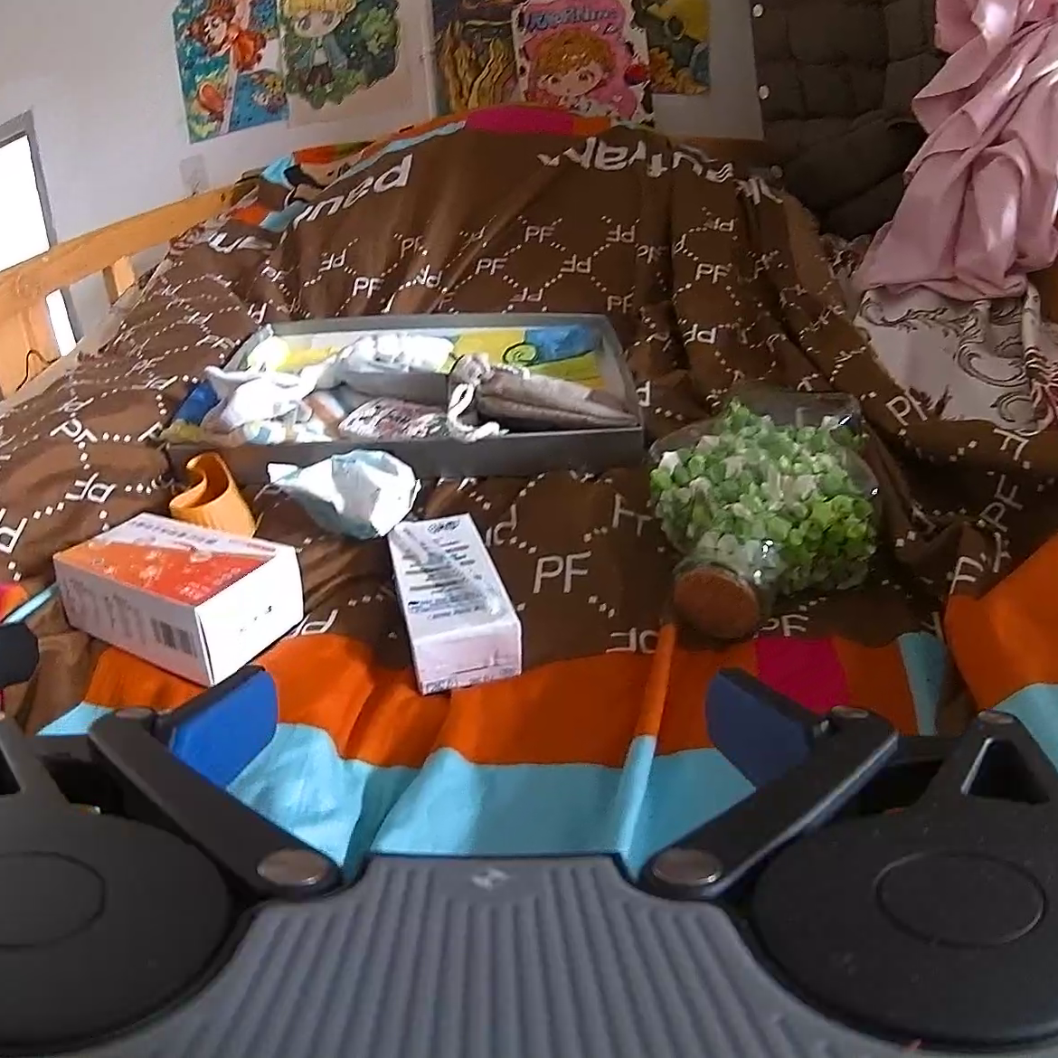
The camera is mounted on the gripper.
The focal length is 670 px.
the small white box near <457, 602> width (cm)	5.3
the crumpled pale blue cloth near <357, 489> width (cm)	5.3
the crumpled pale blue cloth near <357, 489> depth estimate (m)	0.401
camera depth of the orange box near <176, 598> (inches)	11.2
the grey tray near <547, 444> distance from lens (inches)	17.5
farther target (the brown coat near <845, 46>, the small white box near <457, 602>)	brown coat
